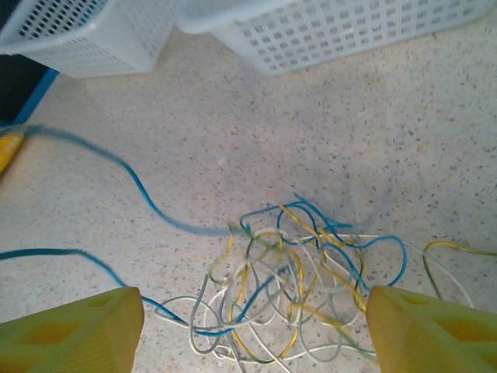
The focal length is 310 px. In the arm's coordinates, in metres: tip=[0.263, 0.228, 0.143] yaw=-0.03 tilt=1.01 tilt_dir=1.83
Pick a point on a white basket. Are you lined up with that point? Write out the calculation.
White basket: pixel (282, 36)
Where the gripper would land if lowered straight down: (337, 327)
Error right in the picture ~ -0.002 m
Error up in the picture ~ 0.209 m
Picture right, in the arm's axes = (cos(yaw), sin(yaw)) = (cos(-0.03), sin(-0.03)) = (1.000, -0.030)
Picture up, in the arm's axes = (-sin(yaw), cos(yaw)) = (0.030, 1.000)
Move = error right * picture right + error up * picture up = -0.002 * (1.000, -0.030) + 0.209 * (0.030, 1.000) = (0.004, 0.209) m
Target = tip + move = (0.263, 0.228) + (0.004, 0.209) = (0.267, 0.437) m
Length of the move = sqrt(0.004**2 + 0.209**2) = 0.209 m
Lined up (within 0.02 m)? 0.209 >= 0.02, so no
